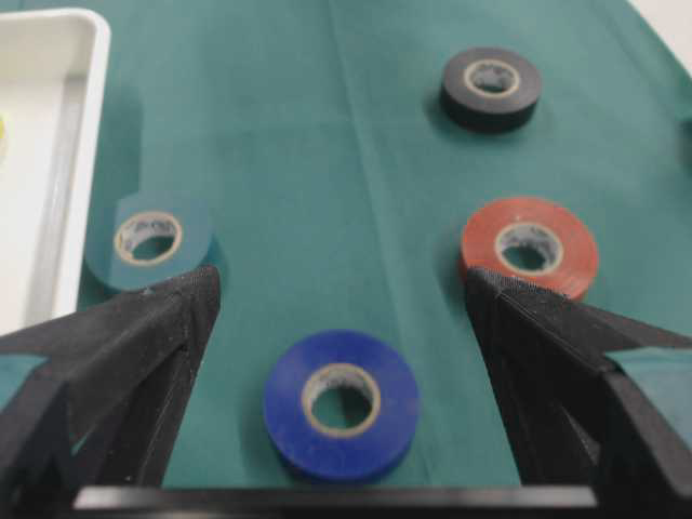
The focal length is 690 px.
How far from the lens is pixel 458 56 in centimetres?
47.7

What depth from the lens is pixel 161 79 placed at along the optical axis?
48.7cm

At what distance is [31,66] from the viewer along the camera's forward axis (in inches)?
18.73

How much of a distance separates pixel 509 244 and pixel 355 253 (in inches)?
3.44

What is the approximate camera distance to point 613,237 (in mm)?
404

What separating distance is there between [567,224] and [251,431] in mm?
205

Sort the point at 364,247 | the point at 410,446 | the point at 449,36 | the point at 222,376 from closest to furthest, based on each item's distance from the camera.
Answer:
the point at 410,446, the point at 222,376, the point at 364,247, the point at 449,36

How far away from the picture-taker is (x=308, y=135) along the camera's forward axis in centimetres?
45.3

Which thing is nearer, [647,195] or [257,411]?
[257,411]

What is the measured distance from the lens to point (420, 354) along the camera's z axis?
0.358 metres

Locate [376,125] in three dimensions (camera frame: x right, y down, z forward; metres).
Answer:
(0.027, -0.086, 0.459)

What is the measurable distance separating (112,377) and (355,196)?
32.7 cm

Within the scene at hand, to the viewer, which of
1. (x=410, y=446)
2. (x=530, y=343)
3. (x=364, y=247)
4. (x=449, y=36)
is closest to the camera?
(x=530, y=343)

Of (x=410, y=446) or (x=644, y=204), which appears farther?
(x=644, y=204)

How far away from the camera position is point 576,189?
0.425m

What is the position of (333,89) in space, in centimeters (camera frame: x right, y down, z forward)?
(-0.2, -11.6, 48.0)

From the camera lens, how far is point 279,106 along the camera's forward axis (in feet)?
1.543

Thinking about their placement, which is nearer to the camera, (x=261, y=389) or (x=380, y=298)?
(x=261, y=389)

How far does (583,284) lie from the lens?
35.9cm

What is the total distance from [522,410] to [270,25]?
0.449 m

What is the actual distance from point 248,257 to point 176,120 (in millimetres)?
127

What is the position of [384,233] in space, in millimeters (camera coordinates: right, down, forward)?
(28, -13, 406)

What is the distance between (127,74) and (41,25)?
0.206 ft
